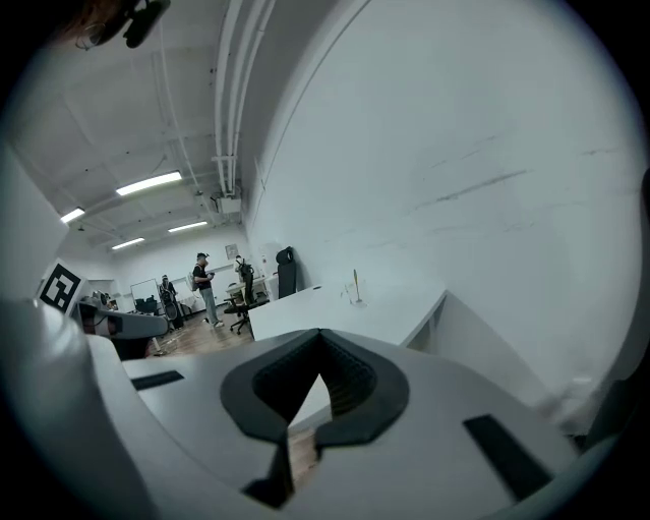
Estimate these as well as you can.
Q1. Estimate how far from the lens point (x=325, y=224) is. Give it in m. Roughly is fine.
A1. Around 1.03 metres.

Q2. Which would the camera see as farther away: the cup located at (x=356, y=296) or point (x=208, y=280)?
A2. Point (x=208, y=280).

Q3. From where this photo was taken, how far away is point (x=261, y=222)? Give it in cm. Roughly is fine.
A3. Around 274 centimetres.

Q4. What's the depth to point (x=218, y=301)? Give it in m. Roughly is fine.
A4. Around 5.00 metres.

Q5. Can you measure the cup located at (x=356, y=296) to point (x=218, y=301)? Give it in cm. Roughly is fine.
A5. Around 622 centimetres.

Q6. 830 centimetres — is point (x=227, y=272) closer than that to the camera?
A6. Yes.

